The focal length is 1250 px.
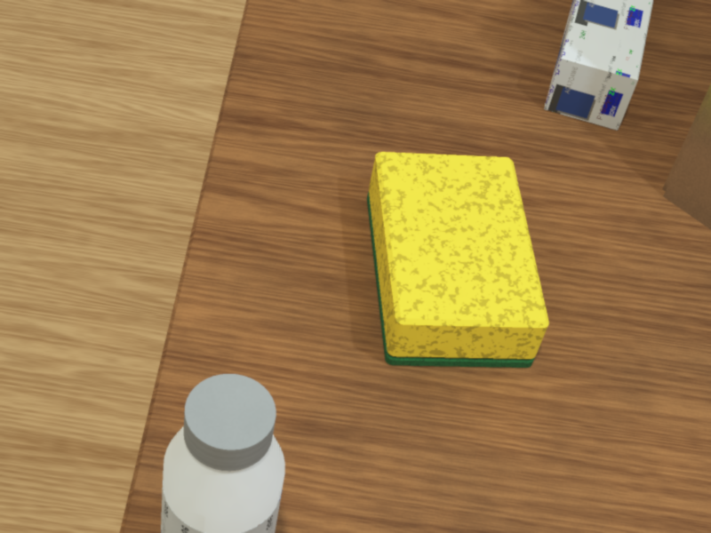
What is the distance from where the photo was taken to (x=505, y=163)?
61.9 centimetres

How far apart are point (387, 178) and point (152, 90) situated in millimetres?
1109

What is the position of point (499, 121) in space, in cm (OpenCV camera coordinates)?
(8.0, -8.0, 69.0)

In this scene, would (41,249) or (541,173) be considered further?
(41,249)

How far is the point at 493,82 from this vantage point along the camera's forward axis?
0.71 m

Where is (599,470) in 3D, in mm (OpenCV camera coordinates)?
(107, 90, 549)

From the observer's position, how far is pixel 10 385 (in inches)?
52.25

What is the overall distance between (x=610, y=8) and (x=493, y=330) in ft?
0.81

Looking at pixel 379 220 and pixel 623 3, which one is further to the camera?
pixel 623 3

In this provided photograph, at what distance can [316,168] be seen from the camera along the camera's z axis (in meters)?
0.65

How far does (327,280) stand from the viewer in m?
0.60

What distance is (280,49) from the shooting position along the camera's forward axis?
2.312 feet

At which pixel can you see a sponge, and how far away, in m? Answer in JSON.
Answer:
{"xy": [453, 262], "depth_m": 0.572}

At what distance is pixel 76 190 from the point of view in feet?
4.99

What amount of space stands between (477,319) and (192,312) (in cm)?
13.1

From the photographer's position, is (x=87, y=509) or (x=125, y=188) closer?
(x=87, y=509)

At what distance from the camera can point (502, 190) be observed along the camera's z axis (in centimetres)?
60.7

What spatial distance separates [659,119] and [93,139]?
101.1cm
